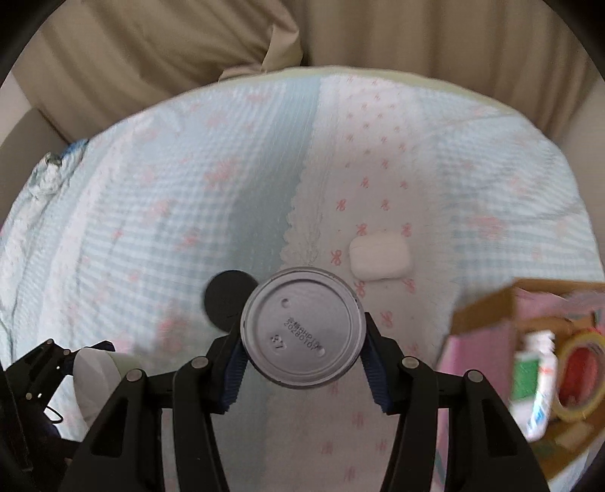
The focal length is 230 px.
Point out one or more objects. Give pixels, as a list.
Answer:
- pink box (529,352)

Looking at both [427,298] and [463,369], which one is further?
[427,298]

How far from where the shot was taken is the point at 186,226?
0.264 m

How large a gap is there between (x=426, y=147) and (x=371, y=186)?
12.0 centimetres

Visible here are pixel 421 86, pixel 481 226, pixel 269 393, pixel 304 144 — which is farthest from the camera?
pixel 421 86

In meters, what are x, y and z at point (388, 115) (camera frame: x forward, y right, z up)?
(0.296, 0.137, 0.227)

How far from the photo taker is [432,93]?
315 millimetres

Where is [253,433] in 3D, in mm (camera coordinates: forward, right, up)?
(164, -44, -160)

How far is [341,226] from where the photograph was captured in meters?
0.234

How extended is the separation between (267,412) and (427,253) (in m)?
0.216

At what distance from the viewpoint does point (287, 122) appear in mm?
317

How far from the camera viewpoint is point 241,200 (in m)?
0.266

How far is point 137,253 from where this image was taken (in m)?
0.261

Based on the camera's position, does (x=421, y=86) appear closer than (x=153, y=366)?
No

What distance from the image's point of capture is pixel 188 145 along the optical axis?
13.34 inches

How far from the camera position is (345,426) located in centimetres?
15.9

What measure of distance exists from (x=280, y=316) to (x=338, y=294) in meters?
0.026

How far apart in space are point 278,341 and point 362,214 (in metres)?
0.183
